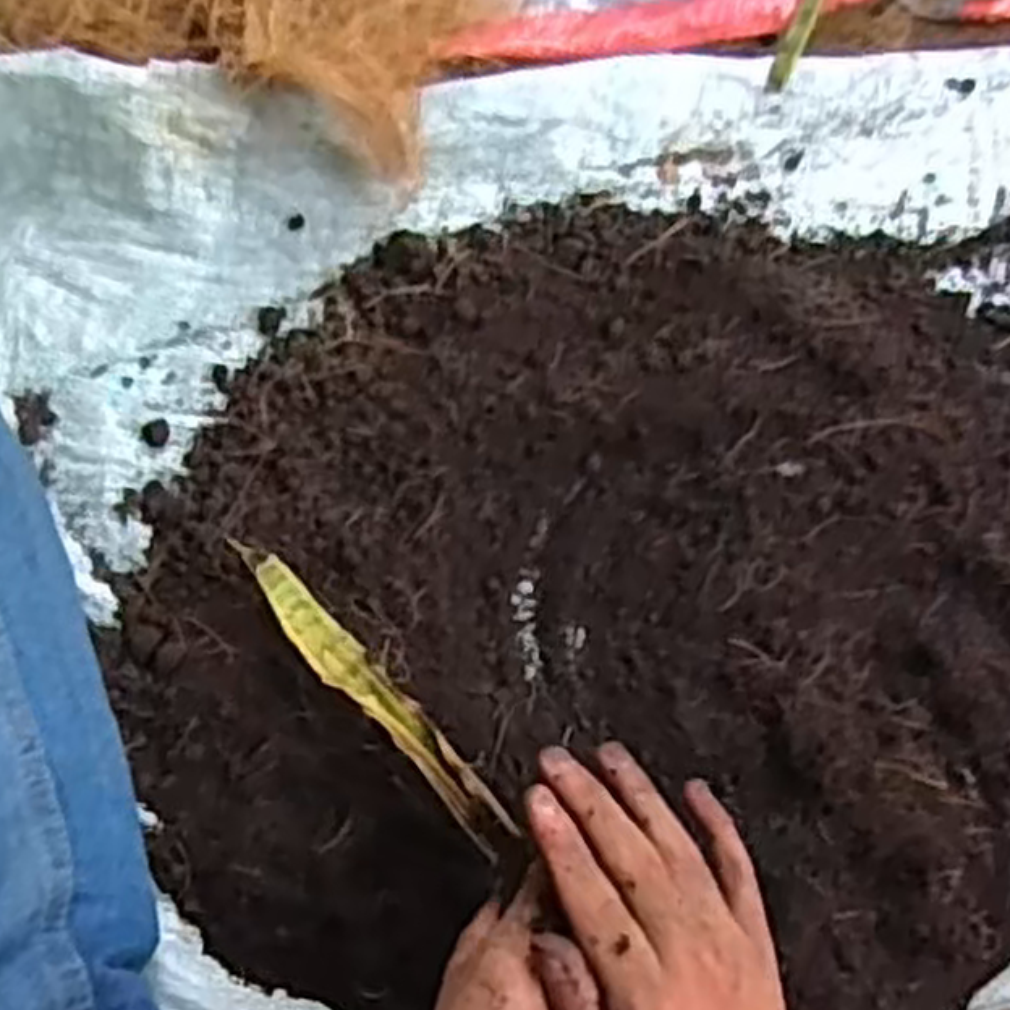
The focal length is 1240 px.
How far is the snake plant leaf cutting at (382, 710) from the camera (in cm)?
47.0
